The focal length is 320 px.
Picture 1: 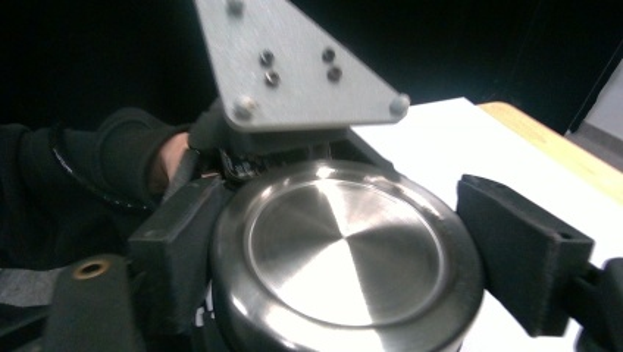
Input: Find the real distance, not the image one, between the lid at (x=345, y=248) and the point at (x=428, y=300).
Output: 21 millimetres
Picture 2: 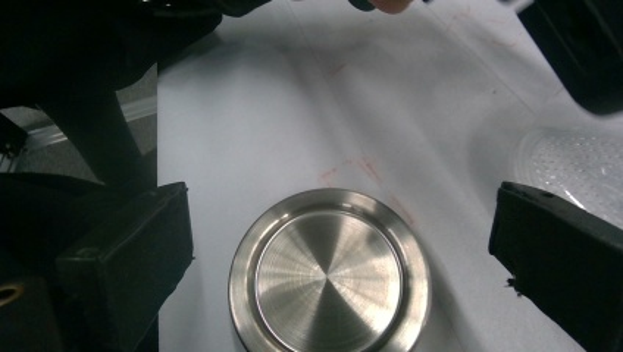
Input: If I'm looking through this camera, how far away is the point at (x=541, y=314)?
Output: 117 millimetres
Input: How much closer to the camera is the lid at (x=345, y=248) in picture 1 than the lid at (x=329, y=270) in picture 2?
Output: 37 millimetres
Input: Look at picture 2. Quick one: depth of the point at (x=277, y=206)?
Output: 131 millimetres
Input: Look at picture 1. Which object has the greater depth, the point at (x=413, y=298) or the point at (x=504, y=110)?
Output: the point at (x=504, y=110)
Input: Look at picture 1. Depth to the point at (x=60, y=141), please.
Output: 251 millimetres
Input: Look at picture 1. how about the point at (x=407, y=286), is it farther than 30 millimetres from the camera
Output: yes
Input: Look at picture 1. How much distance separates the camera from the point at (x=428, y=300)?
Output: 70 millimetres
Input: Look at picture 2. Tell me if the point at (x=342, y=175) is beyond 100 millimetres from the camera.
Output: yes
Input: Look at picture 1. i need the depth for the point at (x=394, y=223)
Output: 85 millimetres
